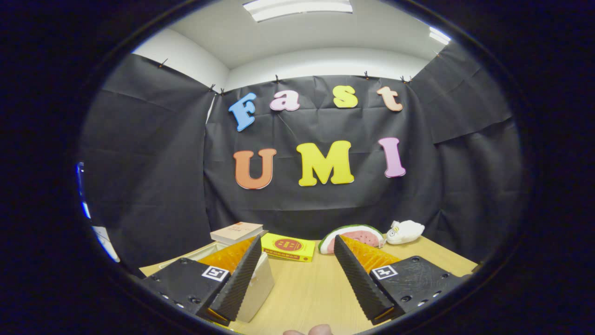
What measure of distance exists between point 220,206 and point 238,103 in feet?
3.260

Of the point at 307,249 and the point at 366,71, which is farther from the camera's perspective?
the point at 366,71

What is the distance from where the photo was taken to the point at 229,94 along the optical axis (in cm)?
113.4

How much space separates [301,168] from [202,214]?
2.905 feet

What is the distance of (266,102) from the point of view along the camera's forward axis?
108.5cm

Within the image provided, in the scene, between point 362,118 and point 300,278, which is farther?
point 362,118

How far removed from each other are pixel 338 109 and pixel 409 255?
3.633 ft

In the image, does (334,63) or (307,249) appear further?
(334,63)

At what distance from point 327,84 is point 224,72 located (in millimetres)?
1386

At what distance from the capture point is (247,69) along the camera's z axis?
52.20 inches

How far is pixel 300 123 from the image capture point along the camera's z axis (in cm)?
101.5

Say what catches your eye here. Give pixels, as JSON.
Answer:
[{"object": "table", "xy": [307, 293]}]

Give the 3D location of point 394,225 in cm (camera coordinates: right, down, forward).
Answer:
(48.4, 33.3, 61.7)

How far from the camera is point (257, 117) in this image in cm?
107.3

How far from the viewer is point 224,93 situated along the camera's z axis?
1140mm

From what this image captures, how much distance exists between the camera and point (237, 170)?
1.034 meters

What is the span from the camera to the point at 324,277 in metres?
0.390

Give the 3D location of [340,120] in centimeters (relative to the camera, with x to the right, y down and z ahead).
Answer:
(26.9, -39.5, 97.1)
